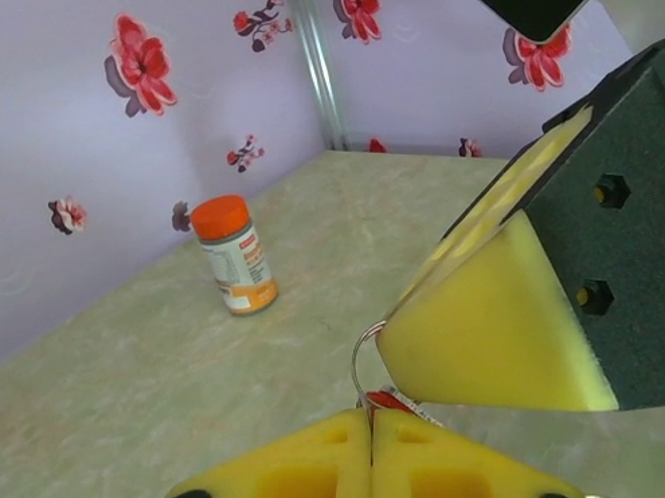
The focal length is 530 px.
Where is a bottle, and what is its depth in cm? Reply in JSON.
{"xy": [222, 223], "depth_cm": 47.0}
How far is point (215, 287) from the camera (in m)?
0.577
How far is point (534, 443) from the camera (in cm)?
32.5
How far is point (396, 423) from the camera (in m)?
0.084
